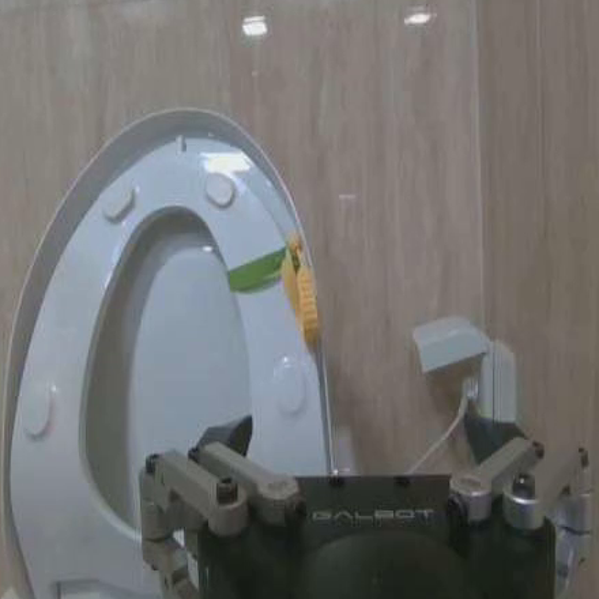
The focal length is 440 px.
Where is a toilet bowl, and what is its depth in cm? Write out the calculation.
Position in the image: (155, 334)
Edge pixels: (8, 357), (322, 370)
Span in pixels = √((322 − 8)² + (370 − 357)²) = 314 px
Actual span ≈ 37.9 cm
Distance = focal length × actual span ÷ span in pixels = 440 × 37.9 ÷ 314 = 53.1 cm
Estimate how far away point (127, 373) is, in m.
0.573
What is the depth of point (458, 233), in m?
0.842
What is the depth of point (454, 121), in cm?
82.9
